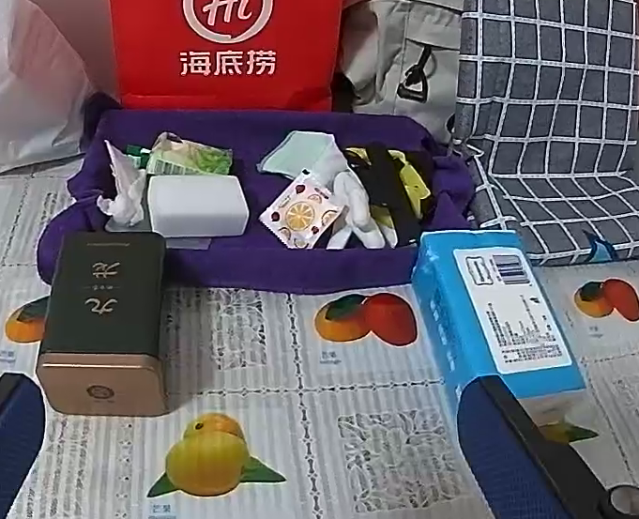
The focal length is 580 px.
From where the picture was taken, the purple cloth tray near [293, 265] is about 46 cm away.
How much farther the white pack near [196, 205] is than the blue tissue pack near [496, 315] from the camera: 7 cm.
The green packet near [189, 153] appears at a camera distance of 52 cm.
Comparing the grey bag near [398, 48] and the fruit-print sachet near [301, 214], the more distant object is the grey bag.
Between the checked cushion near [553, 109] and the spot at pixel [241, 448], the one more in the foreground is the spot at pixel [241, 448].
Seen from the camera, the dark green tin near [104, 320] lies at a depth of 35 cm.
The depth of the black strap near [388, 184] is 52 cm.
